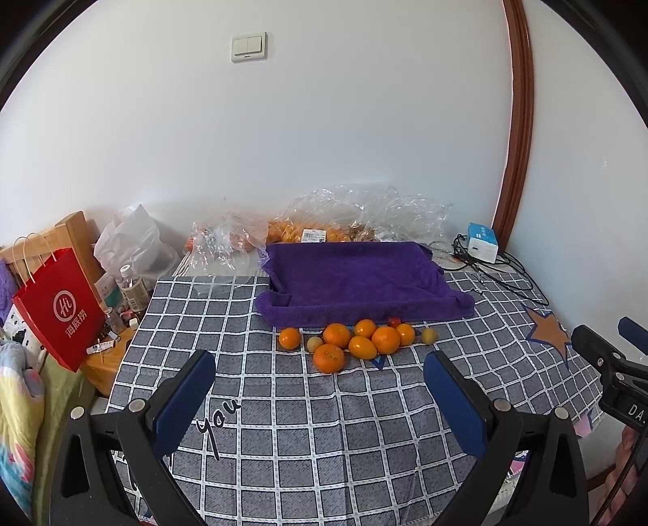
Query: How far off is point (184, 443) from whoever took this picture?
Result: Looks like 218 millimetres.
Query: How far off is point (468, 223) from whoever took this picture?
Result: Looks like 696 millimetres.
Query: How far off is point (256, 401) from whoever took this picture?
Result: Looks like 274 millimetres.
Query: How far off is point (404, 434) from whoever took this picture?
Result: Looks like 243 millimetres.
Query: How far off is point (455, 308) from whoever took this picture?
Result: Looks like 400 millimetres.
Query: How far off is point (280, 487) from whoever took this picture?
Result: Looks like 195 millimetres.
